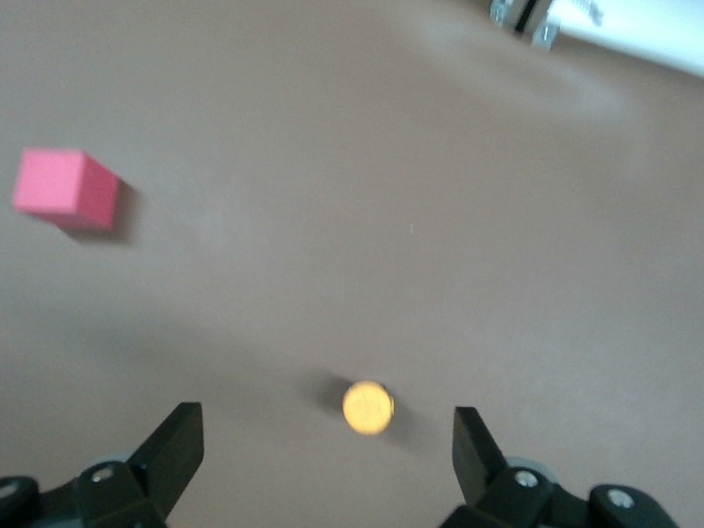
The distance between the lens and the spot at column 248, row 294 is 0.427 metres.
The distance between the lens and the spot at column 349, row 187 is 0.445 metres.
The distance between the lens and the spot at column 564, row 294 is 0.418 metres.
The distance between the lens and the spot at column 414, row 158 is 0.449 metres.
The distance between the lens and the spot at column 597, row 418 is 0.395 metres.
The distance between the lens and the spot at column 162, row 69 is 0.479 metres.
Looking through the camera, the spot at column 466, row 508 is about 0.086 metres away.
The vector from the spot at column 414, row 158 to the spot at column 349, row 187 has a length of 0.075 metres.
